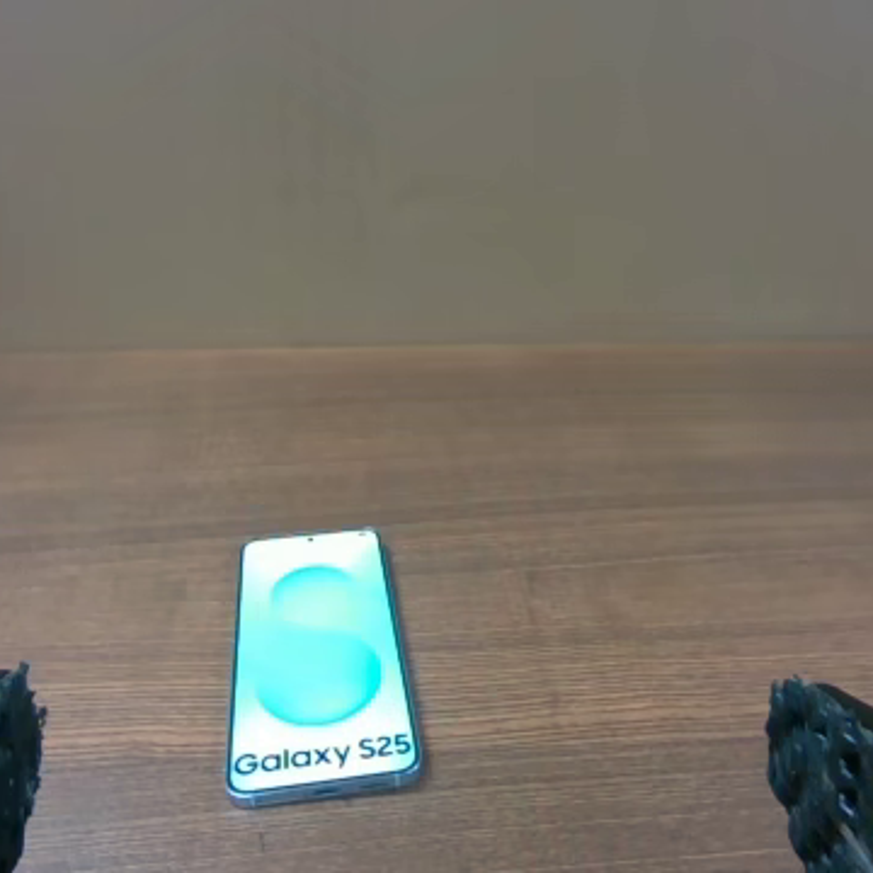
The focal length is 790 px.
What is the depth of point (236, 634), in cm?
33.6
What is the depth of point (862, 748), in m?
0.081
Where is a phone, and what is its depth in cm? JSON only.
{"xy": [326, 731], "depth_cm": 29.0}
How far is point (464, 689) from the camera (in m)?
0.319
